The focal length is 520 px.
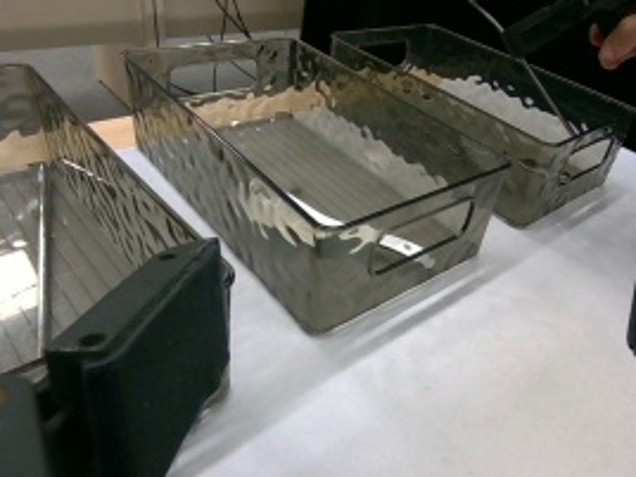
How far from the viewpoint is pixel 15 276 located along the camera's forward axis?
31.4cm

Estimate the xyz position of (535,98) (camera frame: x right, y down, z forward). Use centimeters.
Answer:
(22.4, -14.5, 50.4)

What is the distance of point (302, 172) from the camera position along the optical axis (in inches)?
17.11

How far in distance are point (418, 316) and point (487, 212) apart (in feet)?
0.28

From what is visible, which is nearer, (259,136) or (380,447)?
(380,447)

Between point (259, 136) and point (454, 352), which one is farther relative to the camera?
point (259, 136)

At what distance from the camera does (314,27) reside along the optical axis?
1.49 metres

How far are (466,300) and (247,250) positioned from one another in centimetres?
14.2

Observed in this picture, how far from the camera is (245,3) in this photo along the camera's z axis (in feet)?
5.05

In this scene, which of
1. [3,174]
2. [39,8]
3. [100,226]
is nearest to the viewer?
[100,226]

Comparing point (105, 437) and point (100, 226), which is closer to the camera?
point (105, 437)

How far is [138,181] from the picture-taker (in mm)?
270

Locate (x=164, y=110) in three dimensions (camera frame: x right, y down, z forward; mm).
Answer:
(-102, -87, 364)

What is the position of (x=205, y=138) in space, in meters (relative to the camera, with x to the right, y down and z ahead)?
(-0.067, -0.061, 0.324)

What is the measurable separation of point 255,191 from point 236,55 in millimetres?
219

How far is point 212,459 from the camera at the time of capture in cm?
23.4

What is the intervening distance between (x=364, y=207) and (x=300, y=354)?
152mm

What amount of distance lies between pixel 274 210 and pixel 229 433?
0.11 m

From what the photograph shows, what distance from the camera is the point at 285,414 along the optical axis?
253mm

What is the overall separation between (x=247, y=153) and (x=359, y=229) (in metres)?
0.22

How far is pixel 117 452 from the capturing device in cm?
7.0

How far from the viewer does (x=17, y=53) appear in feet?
4.65

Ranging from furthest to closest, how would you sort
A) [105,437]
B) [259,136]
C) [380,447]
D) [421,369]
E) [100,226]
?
[259,136], [100,226], [421,369], [380,447], [105,437]
